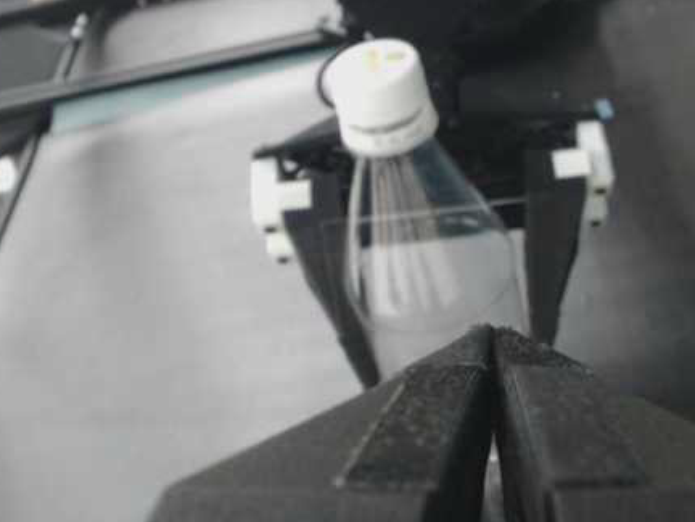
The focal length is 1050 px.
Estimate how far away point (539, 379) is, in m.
0.123
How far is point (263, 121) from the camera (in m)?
0.751
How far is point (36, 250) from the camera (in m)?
0.689
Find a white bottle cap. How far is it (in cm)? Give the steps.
Position in the image: (378, 91)
Endpoints: (363, 42), (398, 153)
Size in pixels = sqrt((398 - 363)**2 + (153 - 42)**2) = 116 px
True size ~ 3.7 cm
Depth = focal length * true size / size in pixels = 1050 * 3.7 / 116 = 33.5 cm
